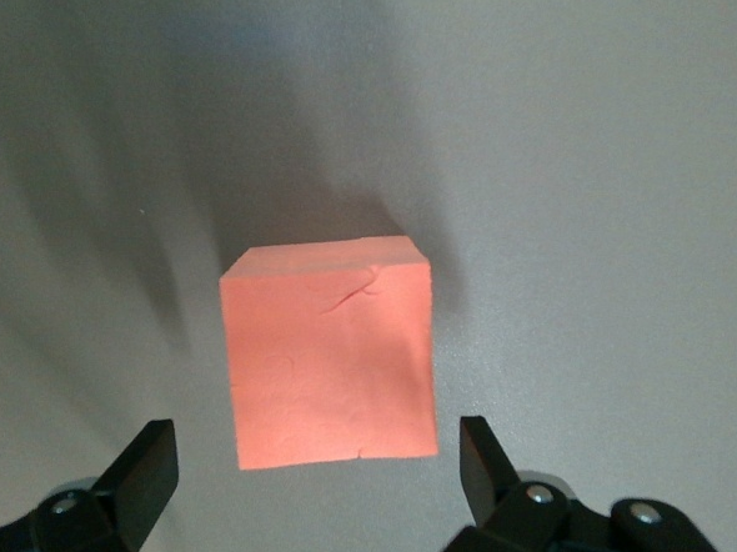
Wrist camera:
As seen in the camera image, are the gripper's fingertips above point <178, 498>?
yes

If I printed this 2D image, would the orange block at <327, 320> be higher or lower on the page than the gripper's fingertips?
higher

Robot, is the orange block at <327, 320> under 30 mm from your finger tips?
no

